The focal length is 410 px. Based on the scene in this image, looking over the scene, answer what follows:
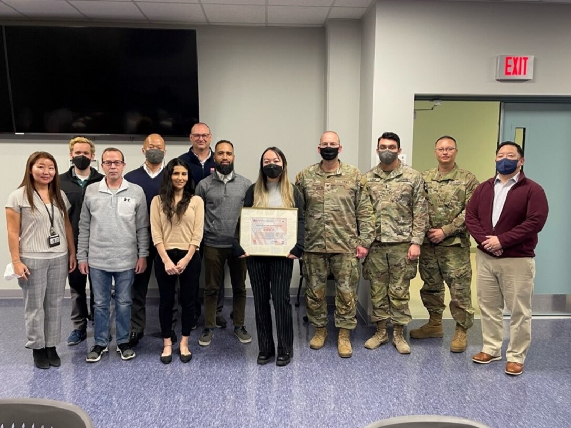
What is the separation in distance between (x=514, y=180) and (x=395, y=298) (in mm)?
1223

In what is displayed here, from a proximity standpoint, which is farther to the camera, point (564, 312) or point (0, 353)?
point (564, 312)

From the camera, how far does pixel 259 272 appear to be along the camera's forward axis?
2.91 m

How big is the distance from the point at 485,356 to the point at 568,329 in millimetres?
1294

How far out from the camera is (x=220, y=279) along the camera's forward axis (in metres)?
3.31

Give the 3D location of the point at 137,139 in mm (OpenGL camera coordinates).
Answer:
(-1549, 775, -4267)

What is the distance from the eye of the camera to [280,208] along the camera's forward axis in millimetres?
2855

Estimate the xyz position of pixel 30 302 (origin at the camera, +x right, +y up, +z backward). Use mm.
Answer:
(-1773, -616, -2833)

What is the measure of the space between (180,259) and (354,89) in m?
2.48

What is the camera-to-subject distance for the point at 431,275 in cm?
337

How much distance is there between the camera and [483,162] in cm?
681

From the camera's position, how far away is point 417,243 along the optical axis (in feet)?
10.3

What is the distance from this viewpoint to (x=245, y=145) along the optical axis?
4.45 m

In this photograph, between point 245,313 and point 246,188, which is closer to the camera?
point 246,188

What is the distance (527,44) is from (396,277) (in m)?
2.38

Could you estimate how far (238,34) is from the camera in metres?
4.30

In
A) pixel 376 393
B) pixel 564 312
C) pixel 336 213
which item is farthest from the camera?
pixel 564 312

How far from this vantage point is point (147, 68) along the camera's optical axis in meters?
4.08

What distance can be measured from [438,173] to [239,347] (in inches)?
83.9

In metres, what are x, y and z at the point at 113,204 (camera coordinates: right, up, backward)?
(-1.21, 0.07, -2.87)

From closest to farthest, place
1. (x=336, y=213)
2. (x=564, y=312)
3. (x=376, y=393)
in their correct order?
(x=376, y=393) → (x=336, y=213) → (x=564, y=312)

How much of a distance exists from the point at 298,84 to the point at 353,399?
3.17 m

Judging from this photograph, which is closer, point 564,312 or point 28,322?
point 28,322
